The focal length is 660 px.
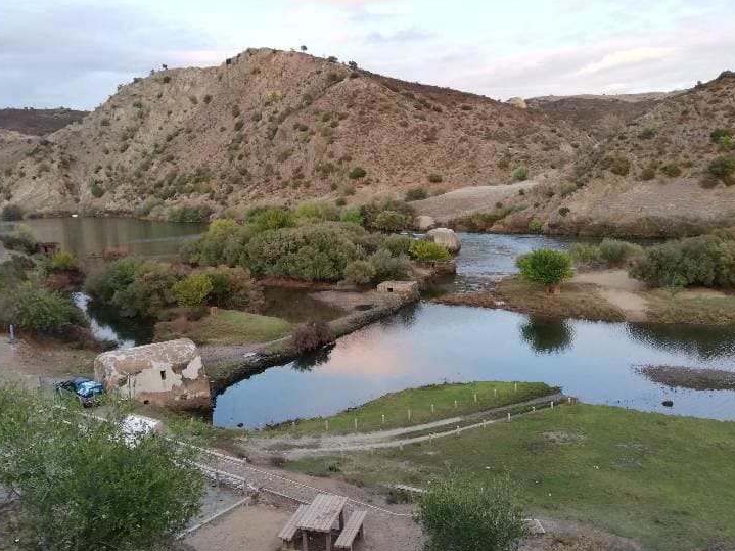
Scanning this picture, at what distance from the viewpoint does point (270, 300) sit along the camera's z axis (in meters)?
55.0

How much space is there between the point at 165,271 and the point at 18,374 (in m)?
19.0

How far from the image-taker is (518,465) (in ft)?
77.5

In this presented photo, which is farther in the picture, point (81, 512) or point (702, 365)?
point (702, 365)

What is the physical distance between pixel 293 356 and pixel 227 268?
1626 cm

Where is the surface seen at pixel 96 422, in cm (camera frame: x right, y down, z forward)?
(-576, 313, 1390)

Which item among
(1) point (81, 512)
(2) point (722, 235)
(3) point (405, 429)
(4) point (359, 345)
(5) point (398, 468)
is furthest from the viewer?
(2) point (722, 235)

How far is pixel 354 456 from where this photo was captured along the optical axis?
2514 cm

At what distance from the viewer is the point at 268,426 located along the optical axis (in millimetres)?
30321

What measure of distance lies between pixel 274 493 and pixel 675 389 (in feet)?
72.5

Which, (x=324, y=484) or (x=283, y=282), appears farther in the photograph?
(x=283, y=282)

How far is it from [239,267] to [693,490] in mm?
43201

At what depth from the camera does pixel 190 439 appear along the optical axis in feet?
46.5

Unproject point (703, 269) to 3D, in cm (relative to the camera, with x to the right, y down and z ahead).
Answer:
(2469, -46, 4909)

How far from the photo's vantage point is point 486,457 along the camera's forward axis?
24.4 metres

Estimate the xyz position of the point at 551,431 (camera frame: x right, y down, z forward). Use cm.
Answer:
(732, 623, 2657)

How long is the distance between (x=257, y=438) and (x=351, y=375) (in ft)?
34.1

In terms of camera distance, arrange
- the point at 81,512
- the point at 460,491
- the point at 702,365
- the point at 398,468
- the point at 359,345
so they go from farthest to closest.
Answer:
the point at 359,345 > the point at 702,365 > the point at 398,468 > the point at 460,491 > the point at 81,512

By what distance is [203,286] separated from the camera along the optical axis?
159 feet

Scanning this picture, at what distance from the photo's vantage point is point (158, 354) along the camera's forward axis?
104 feet

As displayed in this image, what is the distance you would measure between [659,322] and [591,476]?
83.4ft

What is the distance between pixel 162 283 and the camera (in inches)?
1965

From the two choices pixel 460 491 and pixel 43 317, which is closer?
pixel 460 491
